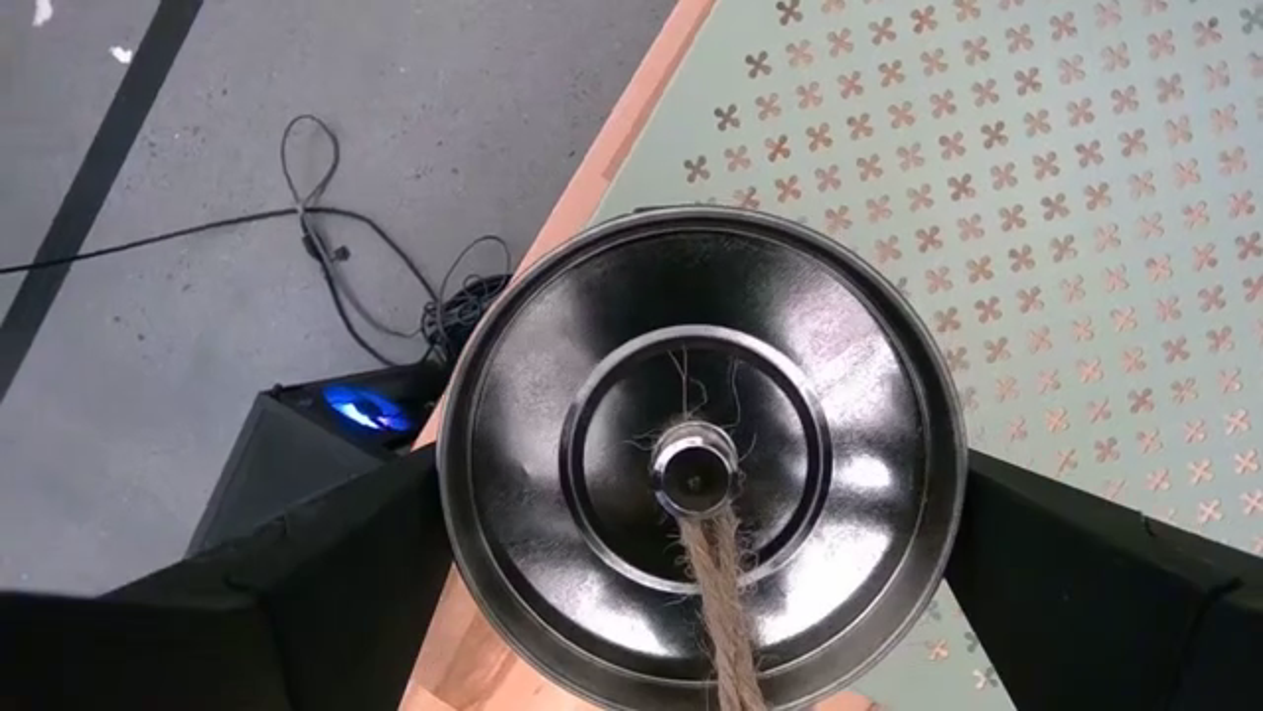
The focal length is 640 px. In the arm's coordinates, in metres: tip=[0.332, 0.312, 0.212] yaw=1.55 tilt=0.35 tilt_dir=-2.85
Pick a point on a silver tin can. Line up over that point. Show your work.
Silver tin can: at (703, 455)
Where the gripper would land: (695, 472)
Gap right in the picture ≈ 0.002 m
Gap up in the picture ≈ 0.007 m
Picture right, in the arm's axes = (cos(yaw), sin(yaw)) = (cos(1.55), sin(1.55)) = (0.021, 1.000)
Picture up, in the arm's axes = (-sin(yaw), cos(yaw)) = (-1.000, 0.021)
Move = gap right * picture right + gap up * picture up = 0.002 * (0.021, 1.000) + 0.007 * (-1.000, 0.021) = (-0.007, 0.002) m
New position = tip + move = (0.332, 0.312) + (-0.007, 0.002) = (0.325, 0.314) m
Distance to move = sqrt((-0.007)^2 + 0.002^2) = 0.007 m
Lined up before moving (within 0.02 m)? 0.007 < 0.02, so yes
